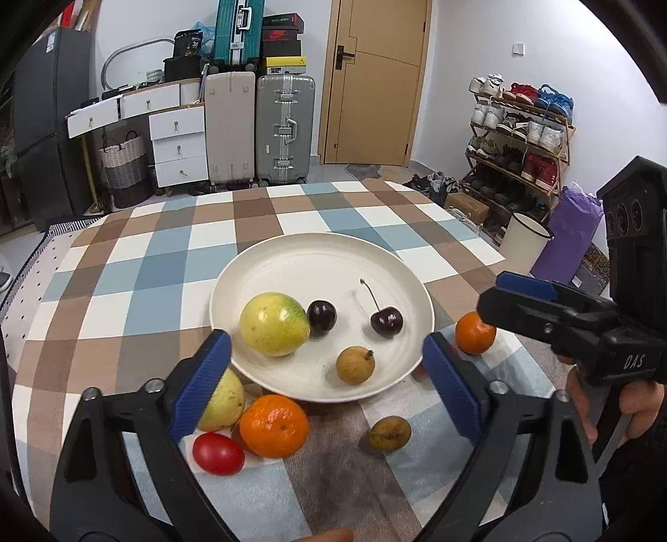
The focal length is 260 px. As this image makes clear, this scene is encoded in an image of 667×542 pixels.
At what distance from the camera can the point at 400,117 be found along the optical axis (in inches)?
80.40

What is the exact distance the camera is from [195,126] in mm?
1195

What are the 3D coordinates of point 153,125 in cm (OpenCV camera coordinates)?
(-100.1, -78.5, 107.9)

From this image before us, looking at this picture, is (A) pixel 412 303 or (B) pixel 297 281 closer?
(A) pixel 412 303

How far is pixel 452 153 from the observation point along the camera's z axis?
1.841 metres

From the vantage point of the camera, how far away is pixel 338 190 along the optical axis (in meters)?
0.475

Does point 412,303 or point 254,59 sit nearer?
point 412,303

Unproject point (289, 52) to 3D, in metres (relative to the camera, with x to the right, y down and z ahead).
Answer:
(-0.227, -1.289, 1.190)

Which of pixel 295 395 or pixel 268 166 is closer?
pixel 295 395

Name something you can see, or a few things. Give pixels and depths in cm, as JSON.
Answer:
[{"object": "red tomato", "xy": [218, 454], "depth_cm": 10.7}, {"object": "yellow-green citrus", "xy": [273, 323], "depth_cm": 16.6}, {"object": "cream plate", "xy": [321, 258], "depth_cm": 29.2}, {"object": "checked desk", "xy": [137, 267], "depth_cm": 26.0}]

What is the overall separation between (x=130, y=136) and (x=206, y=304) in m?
2.055

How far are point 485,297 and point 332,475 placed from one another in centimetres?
14.3

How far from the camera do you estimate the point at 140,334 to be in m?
0.188

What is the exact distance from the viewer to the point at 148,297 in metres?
0.226

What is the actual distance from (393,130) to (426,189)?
853 millimetres

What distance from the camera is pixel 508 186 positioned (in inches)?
49.48

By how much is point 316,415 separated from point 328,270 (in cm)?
15.8

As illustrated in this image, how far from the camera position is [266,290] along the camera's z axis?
24.8cm
